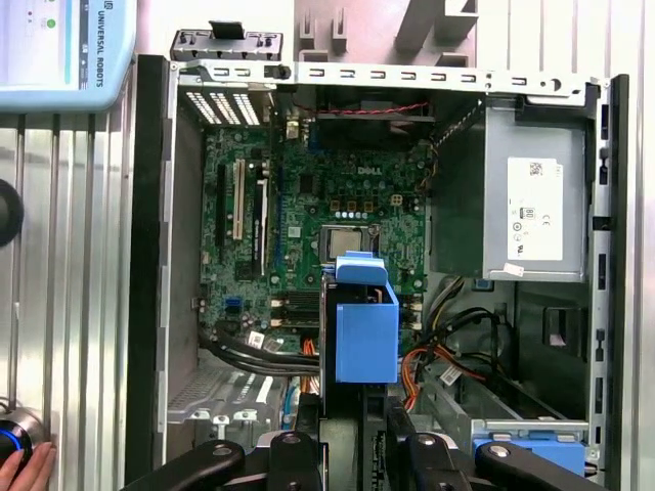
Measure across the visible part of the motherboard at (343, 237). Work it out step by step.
True span: about 24.3 cm
Edges: (201, 232), (423, 241)
Span in pixels = sqrt((423 - 201)^2 + (241 - 232)^2) = 222 px
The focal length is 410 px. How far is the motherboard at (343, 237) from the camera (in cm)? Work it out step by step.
Depth = focal length * true span / span in pixels = 410 * 24.3 / 222 = 44.9 cm
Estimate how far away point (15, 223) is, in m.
0.449
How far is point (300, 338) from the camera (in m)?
0.424
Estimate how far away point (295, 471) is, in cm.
9.2
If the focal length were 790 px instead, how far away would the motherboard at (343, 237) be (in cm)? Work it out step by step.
Depth = focal length * true span / span in pixels = 790 * 24.3 / 222 = 86.5 cm
